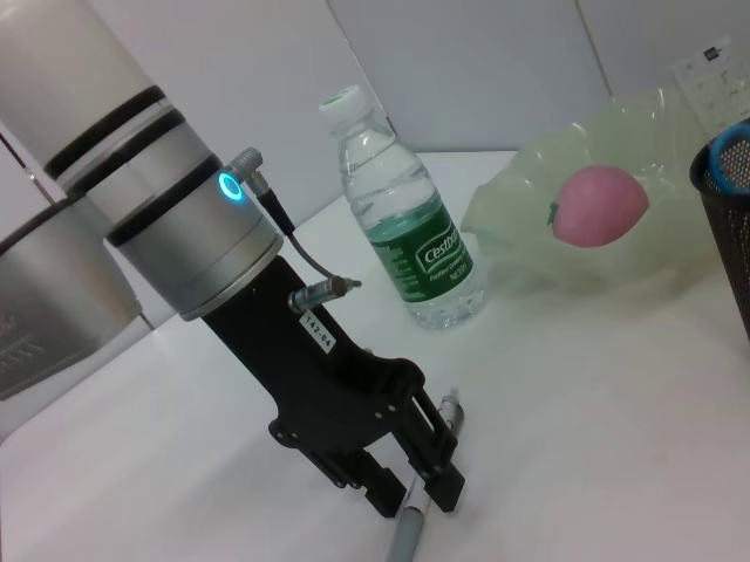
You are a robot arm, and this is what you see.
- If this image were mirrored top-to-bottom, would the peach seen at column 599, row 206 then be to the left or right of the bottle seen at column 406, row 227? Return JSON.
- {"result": "right"}
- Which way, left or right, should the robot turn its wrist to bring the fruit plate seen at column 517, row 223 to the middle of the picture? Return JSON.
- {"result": "right"}
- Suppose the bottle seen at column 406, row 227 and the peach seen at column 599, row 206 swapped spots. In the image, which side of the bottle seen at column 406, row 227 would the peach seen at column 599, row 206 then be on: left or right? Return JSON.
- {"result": "left"}
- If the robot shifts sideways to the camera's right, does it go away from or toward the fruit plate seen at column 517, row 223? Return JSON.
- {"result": "toward"}
